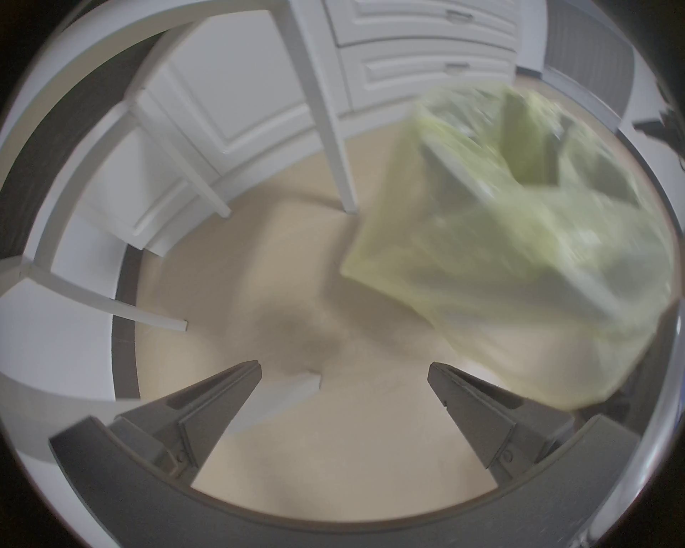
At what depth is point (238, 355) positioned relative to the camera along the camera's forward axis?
1.025 ft

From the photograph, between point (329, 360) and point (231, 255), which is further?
point (231, 255)

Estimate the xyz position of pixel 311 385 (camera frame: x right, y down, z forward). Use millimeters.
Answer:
(-43, 158, 239)

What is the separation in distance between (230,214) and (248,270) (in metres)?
0.224

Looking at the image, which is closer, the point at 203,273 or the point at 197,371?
the point at 197,371

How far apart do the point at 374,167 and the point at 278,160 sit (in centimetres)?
27.3

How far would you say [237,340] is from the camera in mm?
323

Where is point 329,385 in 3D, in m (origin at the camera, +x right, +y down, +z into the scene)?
(-0.020, 0.171, 0.260)

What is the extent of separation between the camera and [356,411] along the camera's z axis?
0.237m

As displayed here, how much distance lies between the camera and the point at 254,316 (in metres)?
0.334

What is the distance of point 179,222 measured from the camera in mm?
457

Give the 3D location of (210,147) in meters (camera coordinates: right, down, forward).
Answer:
(-0.323, -0.312, 0.338)

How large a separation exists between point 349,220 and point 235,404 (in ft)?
1.141

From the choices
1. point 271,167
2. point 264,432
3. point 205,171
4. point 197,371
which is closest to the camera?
point 264,432

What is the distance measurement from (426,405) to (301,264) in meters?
0.316

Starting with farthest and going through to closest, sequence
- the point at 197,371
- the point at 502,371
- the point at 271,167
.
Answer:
the point at 271,167, the point at 197,371, the point at 502,371

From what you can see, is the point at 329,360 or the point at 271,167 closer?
the point at 329,360

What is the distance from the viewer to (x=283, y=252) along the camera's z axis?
1.221 feet

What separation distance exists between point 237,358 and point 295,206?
0.351 m

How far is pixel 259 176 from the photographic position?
0.479 m

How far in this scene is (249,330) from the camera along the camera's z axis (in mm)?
325

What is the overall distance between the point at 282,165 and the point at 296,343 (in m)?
0.487

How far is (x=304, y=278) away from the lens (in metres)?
0.338
